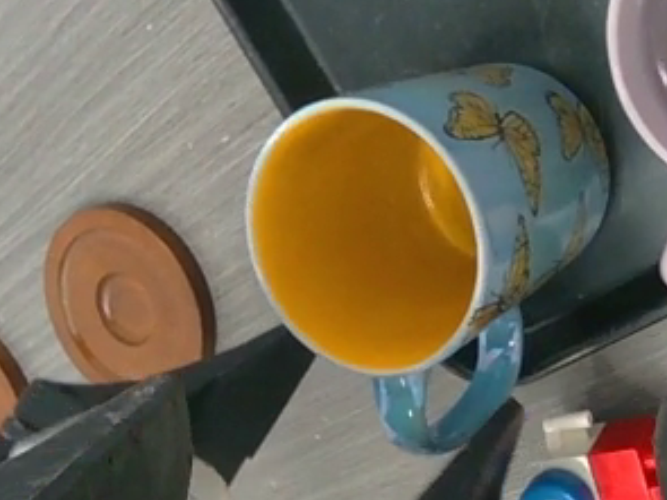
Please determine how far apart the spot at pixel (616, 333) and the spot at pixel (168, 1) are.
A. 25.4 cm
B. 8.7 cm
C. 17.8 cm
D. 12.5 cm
A
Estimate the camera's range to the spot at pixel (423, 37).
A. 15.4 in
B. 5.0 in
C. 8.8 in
A
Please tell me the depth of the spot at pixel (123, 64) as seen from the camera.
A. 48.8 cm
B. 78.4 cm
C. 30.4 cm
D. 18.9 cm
A
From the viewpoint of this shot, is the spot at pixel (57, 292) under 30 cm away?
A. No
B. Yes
A
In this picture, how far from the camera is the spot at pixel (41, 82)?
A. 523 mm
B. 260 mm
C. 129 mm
A
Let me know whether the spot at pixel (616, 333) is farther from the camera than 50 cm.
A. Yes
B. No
B
